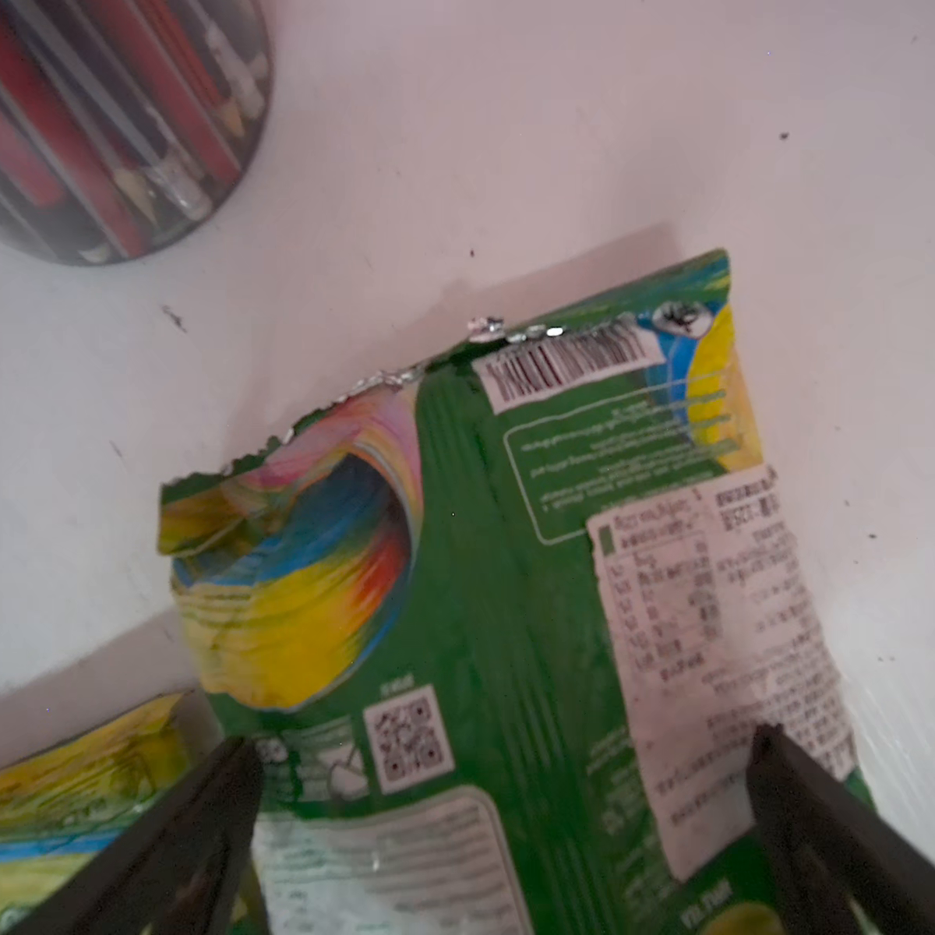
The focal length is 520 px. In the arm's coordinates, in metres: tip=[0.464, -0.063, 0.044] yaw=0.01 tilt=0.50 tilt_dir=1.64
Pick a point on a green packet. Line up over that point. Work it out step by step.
Green packet: at (502, 631)
Spot straight below the gripper: (489, 765)
Offset right in the image ≈ 0.002 m
Offset up in the image ≈ 0.024 m
Image right, in the arm's axes = (cos(yaw), sin(yaw)) = (cos(0.01), sin(0.01)) = (1.000, 0.010)
Image up, in the arm's axes = (-sin(yaw), cos(yaw)) = (-0.010, 1.000)
Move = offset right × image right + offset up × image up = 0.002 × (1.000, 0.010) + 0.024 × (-0.010, 1.000) = (0.002, 0.024) m
Goal = tip + move = (0.464, -0.063) + (0.002, 0.024) = (0.466, -0.039) m
Length of the move = √(0.002² + 0.024²) = 0.024 m
Lined up already (within 0.02 m)? 0.024 ≥ 0.02, so no
